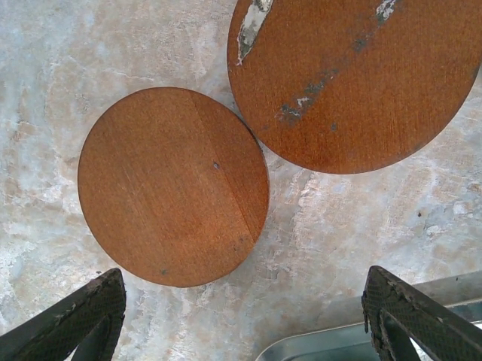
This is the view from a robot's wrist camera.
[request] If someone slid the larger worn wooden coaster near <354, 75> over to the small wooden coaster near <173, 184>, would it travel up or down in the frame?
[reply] Down
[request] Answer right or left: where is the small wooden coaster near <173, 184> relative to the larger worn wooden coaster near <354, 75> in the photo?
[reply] Left
